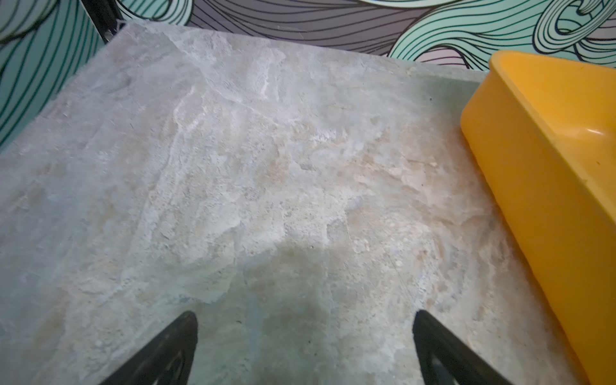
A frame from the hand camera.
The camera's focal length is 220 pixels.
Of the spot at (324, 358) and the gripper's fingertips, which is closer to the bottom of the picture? The spot at (324, 358).
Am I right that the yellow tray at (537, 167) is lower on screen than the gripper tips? No.
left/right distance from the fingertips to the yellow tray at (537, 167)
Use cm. Right by 17.7 cm.
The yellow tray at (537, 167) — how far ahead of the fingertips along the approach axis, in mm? 92 mm.
